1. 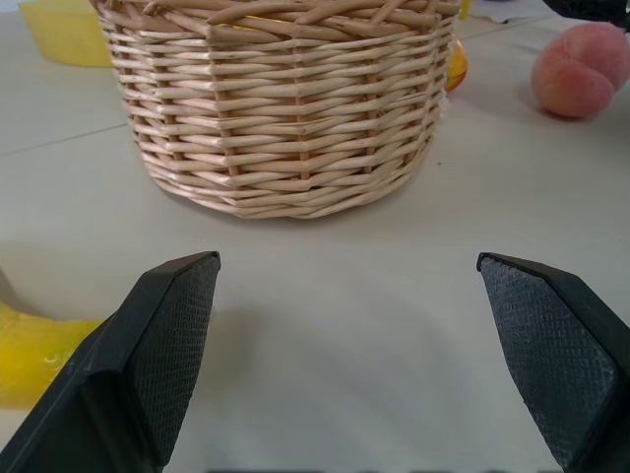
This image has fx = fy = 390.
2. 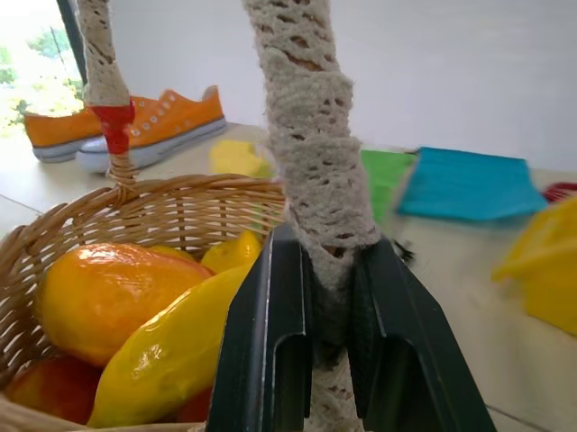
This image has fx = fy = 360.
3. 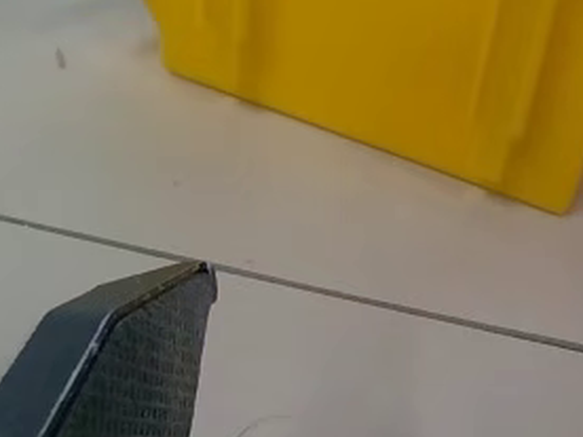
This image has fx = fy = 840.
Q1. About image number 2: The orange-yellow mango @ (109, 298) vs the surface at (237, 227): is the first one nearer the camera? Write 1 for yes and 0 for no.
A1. 1

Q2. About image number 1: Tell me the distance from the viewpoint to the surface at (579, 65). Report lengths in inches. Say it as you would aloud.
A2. eleven inches

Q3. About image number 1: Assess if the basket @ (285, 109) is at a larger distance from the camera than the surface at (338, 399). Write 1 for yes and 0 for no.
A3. 1

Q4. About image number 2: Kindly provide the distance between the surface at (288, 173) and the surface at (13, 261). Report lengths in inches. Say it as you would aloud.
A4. eight inches

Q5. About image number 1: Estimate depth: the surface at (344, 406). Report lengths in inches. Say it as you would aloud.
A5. five inches

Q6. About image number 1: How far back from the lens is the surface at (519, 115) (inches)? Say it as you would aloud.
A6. thirteen inches

